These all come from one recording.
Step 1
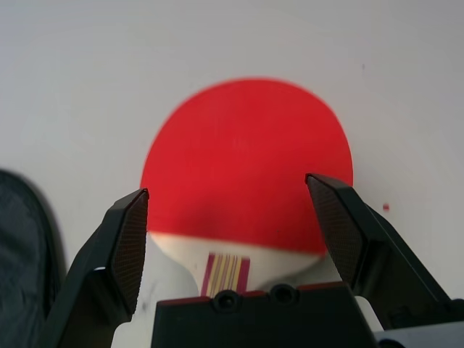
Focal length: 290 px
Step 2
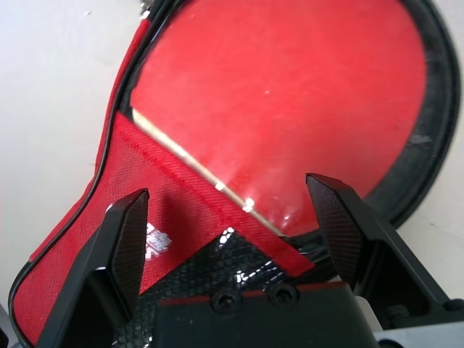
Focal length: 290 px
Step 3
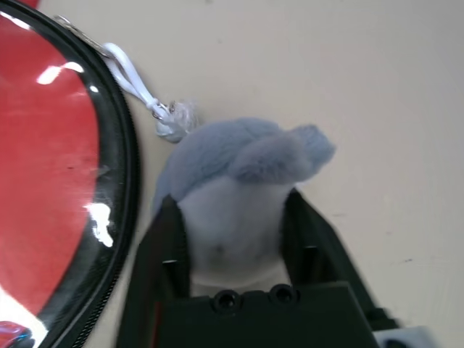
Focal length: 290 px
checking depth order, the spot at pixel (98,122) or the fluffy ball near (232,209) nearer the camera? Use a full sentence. Between the spot at pixel (98,122) and the fluffy ball near (232,209), the one closer to the camera is the fluffy ball near (232,209).
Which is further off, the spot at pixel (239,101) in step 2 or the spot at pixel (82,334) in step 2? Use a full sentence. Of the spot at pixel (239,101) in step 2 and the spot at pixel (82,334) in step 2, the more distant from the viewpoint is the spot at pixel (239,101) in step 2.
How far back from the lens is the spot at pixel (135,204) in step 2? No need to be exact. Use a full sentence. The camera sees the spot at pixel (135,204) in step 2 at a depth of 111 millimeters.
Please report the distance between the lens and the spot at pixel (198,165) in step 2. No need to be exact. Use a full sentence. The distance from the camera to the spot at pixel (198,165) in step 2 is 168 millimeters.
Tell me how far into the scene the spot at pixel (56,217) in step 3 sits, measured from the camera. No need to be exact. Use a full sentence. Judging by eye, the spot at pixel (56,217) in step 3 is 152 millimeters from the camera.
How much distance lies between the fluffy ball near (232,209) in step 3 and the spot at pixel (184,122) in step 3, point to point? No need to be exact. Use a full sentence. The fluffy ball near (232,209) in step 3 and the spot at pixel (184,122) in step 3 sit about 73 millimeters from each other.
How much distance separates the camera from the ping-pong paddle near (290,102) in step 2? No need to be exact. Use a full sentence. In camera coordinates, the ping-pong paddle near (290,102) in step 2 has a depth of 167 millimeters.
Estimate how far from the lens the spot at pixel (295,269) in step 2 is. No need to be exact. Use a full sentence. The spot at pixel (295,269) in step 2 appears at a camera distance of 156 millimeters.
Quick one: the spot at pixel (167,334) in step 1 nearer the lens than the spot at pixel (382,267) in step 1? Yep
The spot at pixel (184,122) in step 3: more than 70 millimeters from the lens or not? Yep
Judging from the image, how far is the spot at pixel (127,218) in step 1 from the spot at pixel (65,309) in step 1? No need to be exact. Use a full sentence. The spot at pixel (127,218) in step 1 and the spot at pixel (65,309) in step 1 are 36 millimeters apart.
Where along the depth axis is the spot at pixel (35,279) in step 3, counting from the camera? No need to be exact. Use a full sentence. The depth of the spot at pixel (35,279) in step 3 is 148 millimeters.
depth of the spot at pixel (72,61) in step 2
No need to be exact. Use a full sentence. The spot at pixel (72,61) in step 2 lies at roughly 179 millimeters from the camera.
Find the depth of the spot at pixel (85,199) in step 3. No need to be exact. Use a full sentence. From where the picture was taken, the spot at pixel (85,199) in step 3 is about 156 millimeters away.
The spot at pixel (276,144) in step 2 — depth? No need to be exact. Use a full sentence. Relative to the camera, the spot at pixel (276,144) in step 2 sits at a depth of 166 millimeters.
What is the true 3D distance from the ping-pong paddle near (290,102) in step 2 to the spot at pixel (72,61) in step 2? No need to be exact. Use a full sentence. The vector from the ping-pong paddle near (290,102) in step 2 to the spot at pixel (72,61) in step 2 has a length of 138 millimeters.
